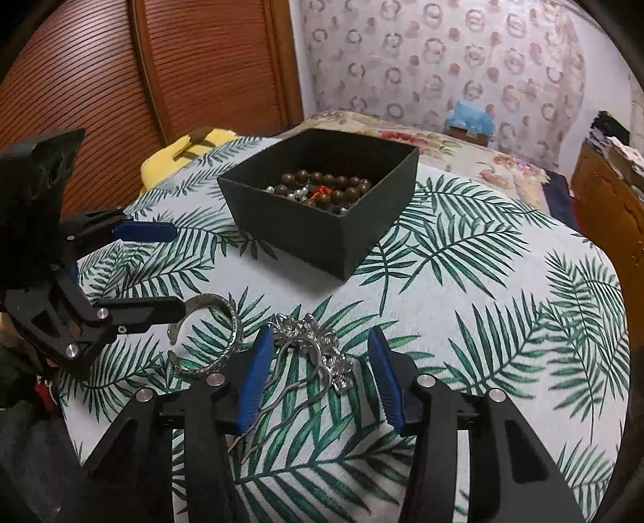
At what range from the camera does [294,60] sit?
1.566 meters

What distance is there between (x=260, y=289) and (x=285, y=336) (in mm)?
51

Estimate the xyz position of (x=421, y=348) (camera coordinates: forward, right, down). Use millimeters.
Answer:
(135, 60, 46)

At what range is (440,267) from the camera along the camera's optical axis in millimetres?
171

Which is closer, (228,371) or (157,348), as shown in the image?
(228,371)

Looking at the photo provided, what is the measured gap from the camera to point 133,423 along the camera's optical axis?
0.048 m

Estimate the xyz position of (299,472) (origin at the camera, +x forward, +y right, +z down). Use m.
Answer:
(0.097, -0.011, 0.103)

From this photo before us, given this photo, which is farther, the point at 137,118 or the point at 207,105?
the point at 207,105

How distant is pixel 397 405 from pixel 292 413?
7.4 centimetres

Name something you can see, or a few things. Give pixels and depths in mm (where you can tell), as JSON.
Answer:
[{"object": "black open box", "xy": [306, 237], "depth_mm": 163}, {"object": "silver flower hairpin", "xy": [318, 350], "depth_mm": 129}, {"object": "slatted door", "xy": [201, 60]}, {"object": "yellow plush toy", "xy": [181, 153], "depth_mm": 603}, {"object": "silver bangle", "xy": [226, 338]}, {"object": "brown bead bracelet", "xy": [322, 179]}]

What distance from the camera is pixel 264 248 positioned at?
0.672ft

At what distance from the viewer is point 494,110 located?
1203mm

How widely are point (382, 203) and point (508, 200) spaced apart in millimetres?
183

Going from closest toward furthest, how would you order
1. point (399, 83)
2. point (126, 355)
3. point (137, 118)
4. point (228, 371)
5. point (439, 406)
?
1. point (439, 406)
2. point (228, 371)
3. point (126, 355)
4. point (137, 118)
5. point (399, 83)

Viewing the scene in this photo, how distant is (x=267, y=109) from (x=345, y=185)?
1169 millimetres

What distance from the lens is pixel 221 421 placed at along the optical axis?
0.060 metres

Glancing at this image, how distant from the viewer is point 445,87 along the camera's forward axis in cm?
130.6

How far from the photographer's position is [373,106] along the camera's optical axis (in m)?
1.724
